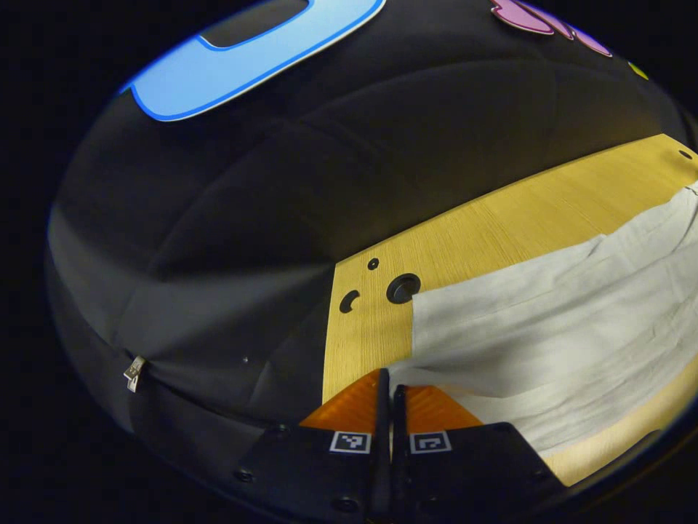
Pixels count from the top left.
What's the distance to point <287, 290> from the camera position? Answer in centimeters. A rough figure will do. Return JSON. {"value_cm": 47}
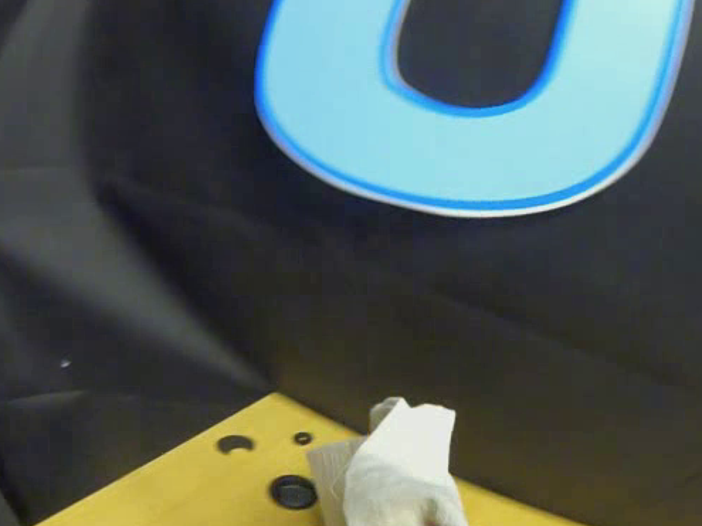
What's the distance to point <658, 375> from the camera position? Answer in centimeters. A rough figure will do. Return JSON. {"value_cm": 24}
